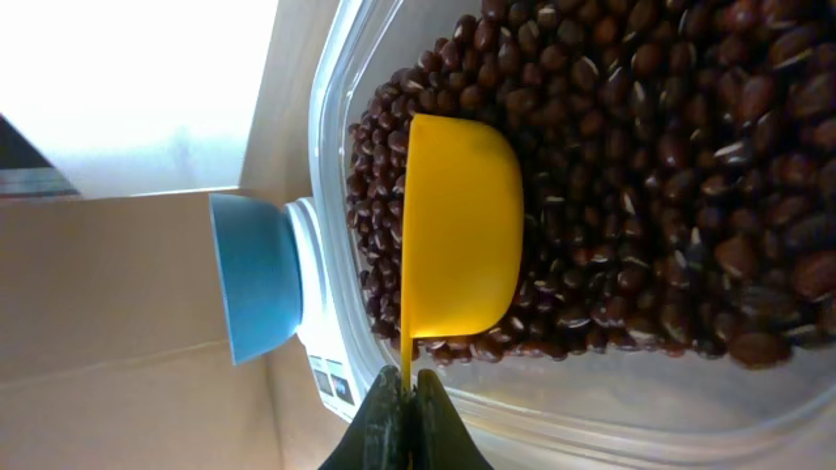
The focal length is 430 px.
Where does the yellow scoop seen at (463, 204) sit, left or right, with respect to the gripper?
Horizontally, the yellow scoop seen at (463, 204) is offset from the gripper to the right.

